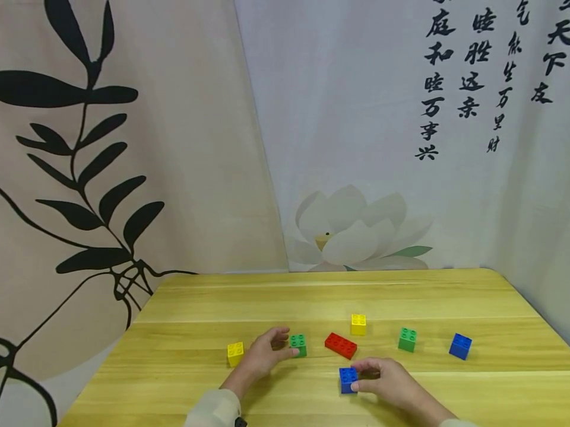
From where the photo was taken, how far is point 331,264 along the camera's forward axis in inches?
32.98

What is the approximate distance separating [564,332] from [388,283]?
38.1 cm

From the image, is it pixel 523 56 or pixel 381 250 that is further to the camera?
pixel 381 250

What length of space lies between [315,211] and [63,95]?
0.578 m

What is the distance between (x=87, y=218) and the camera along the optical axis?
2.014 feet

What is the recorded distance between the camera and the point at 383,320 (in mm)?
661

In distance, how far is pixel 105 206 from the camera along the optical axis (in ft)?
2.208

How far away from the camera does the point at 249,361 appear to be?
0.501 metres

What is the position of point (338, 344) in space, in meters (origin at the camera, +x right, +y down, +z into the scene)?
(0.115, 0.310, 0.598)

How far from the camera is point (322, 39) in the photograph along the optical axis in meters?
0.524

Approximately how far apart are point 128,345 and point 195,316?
14.8 cm

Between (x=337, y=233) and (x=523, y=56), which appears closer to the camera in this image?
(x=523, y=56)

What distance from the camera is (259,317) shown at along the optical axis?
27.63 inches

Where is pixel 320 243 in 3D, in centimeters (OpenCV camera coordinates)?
(10.0, 9.4, 79.4)

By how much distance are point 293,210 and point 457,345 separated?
48.0 centimetres

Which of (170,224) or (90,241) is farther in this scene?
(170,224)

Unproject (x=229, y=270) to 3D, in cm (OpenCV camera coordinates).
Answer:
(-16.4, 19.1, 87.0)

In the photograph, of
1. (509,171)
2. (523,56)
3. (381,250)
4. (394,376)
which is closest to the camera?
(394,376)

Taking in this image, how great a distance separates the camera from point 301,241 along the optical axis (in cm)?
79.2

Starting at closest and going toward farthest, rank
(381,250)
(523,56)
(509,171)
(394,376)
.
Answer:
1. (394,376)
2. (523,56)
3. (509,171)
4. (381,250)

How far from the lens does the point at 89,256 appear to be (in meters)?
0.613

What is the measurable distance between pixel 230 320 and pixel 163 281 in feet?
0.944

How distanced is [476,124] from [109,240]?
0.853 meters
